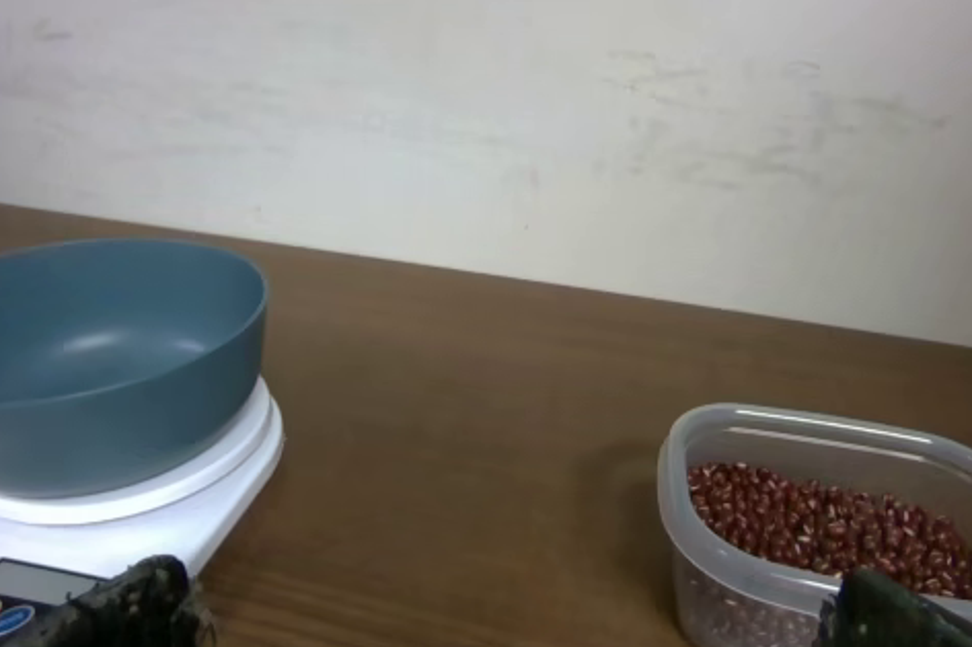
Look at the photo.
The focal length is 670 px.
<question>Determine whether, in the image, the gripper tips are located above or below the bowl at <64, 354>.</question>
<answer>below</answer>
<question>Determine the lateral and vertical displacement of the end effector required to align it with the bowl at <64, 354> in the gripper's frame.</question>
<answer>left 25.6 centimeters, down 8.4 centimeters</answer>
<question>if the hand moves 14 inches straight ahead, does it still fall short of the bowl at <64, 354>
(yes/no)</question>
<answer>no</answer>
